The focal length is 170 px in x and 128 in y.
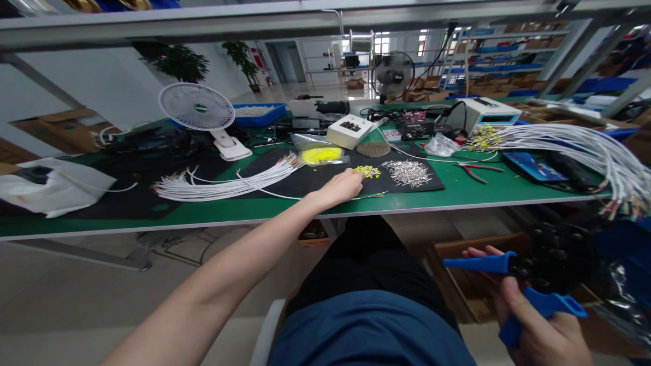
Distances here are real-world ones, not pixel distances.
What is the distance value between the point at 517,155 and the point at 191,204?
96.4 cm

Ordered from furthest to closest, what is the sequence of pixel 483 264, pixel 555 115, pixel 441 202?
pixel 555 115, pixel 441 202, pixel 483 264

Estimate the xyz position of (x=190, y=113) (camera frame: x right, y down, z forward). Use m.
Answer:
(-0.386, -0.272, 0.586)

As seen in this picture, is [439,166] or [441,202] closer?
[441,202]

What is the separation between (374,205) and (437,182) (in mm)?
199

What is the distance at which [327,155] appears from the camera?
0.624 meters

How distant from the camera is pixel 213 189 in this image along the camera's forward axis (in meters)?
0.535

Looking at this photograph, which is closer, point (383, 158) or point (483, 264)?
point (483, 264)

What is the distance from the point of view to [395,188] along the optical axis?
42.6 centimetres

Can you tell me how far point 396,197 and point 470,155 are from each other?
361mm

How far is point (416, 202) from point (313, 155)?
0.411m

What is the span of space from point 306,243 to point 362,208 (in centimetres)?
84.2

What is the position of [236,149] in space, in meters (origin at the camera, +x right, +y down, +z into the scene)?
(-0.327, -0.173, 0.726)

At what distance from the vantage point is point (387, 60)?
1201 mm

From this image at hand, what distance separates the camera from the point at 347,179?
361 millimetres

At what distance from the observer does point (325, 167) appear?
0.569 metres

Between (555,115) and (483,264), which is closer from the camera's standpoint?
(483,264)

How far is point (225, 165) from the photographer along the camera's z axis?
70.1cm

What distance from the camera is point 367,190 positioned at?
440 mm

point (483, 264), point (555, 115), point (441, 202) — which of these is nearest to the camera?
point (483, 264)

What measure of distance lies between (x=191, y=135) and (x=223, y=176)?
0.289 metres

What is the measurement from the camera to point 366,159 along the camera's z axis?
1.859ft

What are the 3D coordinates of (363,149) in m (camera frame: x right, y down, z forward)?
(0.141, -0.163, 0.599)
